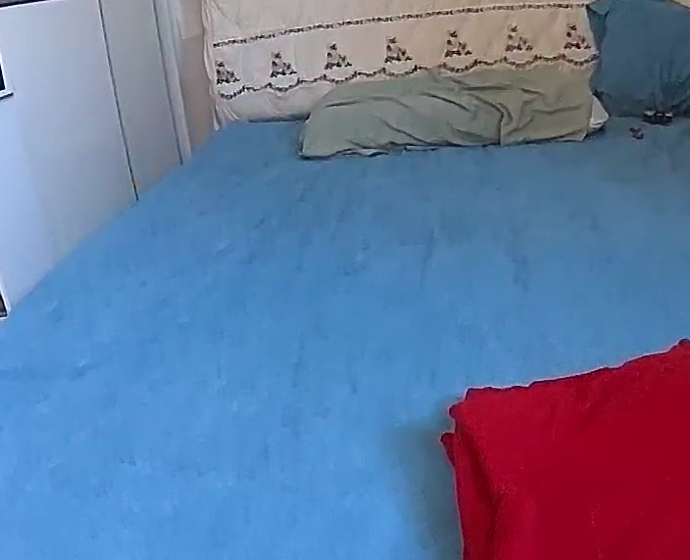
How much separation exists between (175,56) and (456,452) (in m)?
1.809

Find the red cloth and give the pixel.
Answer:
(617, 494)

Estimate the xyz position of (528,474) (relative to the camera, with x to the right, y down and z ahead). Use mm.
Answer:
(121, 127, 455)

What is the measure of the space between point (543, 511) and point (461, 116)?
1147 mm

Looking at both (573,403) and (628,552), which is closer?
(628,552)

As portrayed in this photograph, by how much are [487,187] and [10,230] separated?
81.3 centimetres

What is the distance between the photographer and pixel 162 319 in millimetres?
835

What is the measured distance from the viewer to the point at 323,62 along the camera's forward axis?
1.813 metres

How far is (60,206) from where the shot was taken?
1370 millimetres

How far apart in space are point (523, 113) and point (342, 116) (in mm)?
373

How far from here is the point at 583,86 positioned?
4.823ft

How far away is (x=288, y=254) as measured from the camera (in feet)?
3.213

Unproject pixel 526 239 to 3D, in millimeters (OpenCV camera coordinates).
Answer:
(231, -57, 917)

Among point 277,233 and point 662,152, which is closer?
point 277,233

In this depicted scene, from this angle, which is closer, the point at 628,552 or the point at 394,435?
the point at 628,552

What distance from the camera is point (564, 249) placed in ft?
2.866

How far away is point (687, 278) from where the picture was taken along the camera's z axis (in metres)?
0.762

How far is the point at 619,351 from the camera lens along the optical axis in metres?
0.630
